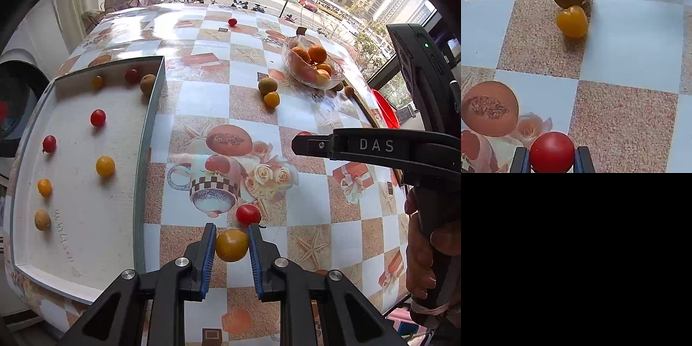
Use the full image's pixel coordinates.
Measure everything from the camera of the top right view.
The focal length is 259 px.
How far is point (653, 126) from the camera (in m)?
0.15
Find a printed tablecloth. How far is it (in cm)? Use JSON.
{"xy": [624, 123], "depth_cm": 15.6}
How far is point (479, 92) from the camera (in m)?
0.20
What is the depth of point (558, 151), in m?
0.12
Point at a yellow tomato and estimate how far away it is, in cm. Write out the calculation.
Location: (572, 21)
Edges: (566, 9), (580, 39)
Apparent size = √((580 − 566)² + (39 − 9)²) = 33 px
True size ≈ 2.2 cm
Distance = focal length × true size / apparent size = 259 × 2.2 / 33 = 17.3 cm
